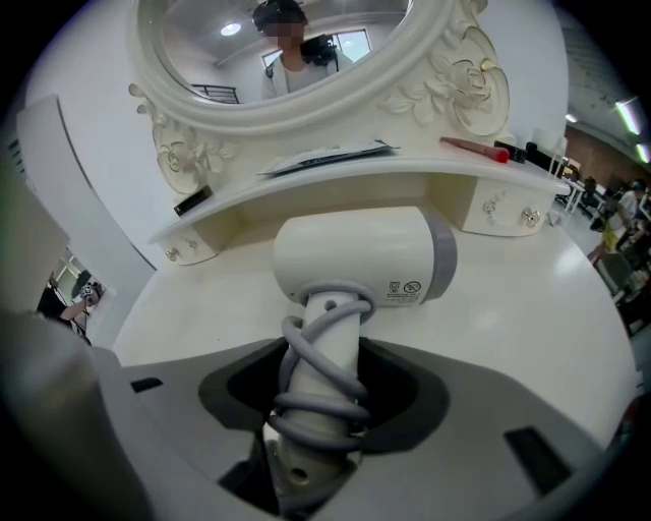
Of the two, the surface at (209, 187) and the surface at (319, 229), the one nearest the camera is the surface at (319, 229).
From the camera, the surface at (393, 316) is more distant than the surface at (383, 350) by 4.2 centimeters.
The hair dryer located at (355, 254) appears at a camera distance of 9.2 centimeters.
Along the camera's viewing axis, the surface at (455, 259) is 7.2 centimeters out.
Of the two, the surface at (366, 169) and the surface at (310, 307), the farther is the surface at (366, 169).
